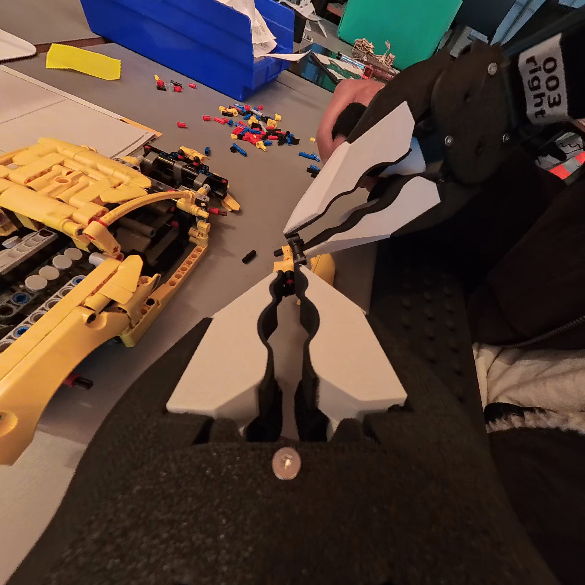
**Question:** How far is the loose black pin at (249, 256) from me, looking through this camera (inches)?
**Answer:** 8.8 in

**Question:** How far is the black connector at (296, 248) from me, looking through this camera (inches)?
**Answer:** 6.4 in

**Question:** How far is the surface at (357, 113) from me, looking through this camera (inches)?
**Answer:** 6.4 in

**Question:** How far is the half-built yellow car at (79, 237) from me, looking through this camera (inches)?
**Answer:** 4.9 in

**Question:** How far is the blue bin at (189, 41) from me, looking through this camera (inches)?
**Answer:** 14.4 in

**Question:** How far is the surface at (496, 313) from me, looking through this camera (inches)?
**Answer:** 9.8 in

